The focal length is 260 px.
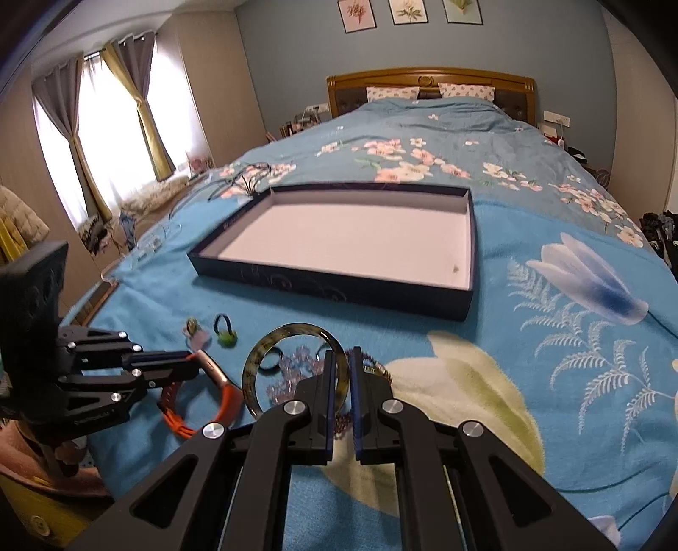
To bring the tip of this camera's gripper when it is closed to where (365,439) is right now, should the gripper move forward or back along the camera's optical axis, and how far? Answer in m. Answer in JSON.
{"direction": "back", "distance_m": 0.061}

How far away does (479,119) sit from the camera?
1175 millimetres

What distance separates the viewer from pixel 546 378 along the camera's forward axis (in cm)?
12.6

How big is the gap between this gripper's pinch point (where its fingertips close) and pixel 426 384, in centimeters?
5.9

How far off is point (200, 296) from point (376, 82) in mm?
2279

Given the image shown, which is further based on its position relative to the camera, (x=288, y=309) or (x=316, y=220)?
(x=316, y=220)

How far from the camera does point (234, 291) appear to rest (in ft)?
0.816

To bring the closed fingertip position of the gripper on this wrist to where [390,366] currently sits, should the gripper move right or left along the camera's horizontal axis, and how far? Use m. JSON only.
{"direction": "right", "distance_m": 0.031}

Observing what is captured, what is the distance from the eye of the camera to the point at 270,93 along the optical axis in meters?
2.123

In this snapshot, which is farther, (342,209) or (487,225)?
(342,209)

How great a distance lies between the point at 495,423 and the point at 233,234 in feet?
1.162

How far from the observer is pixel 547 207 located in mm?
419

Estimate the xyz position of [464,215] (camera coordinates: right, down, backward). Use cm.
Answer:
(14.9, -9.5, -27.9)

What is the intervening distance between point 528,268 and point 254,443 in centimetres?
25.3

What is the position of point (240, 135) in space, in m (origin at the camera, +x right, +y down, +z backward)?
(-1.062, -1.674, -2.237)

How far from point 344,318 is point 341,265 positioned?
0.217 feet

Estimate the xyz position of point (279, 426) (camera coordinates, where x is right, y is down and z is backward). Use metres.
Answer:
(-0.018, 0.039, -0.068)

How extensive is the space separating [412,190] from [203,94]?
2618mm

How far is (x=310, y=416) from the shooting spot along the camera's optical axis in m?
0.076

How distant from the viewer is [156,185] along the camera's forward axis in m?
1.788

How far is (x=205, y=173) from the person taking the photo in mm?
2094

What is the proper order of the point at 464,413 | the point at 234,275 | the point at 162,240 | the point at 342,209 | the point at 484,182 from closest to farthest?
the point at 464,413, the point at 234,275, the point at 342,209, the point at 162,240, the point at 484,182

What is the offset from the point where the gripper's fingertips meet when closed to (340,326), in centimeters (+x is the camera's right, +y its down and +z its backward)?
(-0.1, -1.2, -6.5)

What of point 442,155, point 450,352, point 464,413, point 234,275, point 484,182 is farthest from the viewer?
point 442,155

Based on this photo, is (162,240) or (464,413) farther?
(162,240)

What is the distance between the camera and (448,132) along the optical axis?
100.3cm

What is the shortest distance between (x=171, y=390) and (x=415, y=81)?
2336 millimetres
